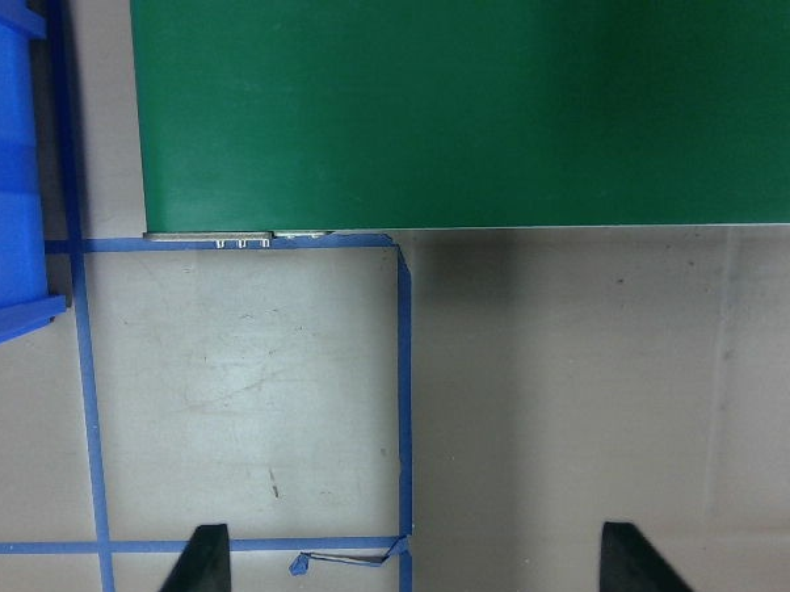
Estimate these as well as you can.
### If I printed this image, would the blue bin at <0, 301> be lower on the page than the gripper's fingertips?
No

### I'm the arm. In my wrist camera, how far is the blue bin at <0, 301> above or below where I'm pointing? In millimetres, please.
42 millimetres up

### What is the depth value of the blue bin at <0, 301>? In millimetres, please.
Approx. 387 millimetres

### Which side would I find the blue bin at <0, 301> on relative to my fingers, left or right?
Left

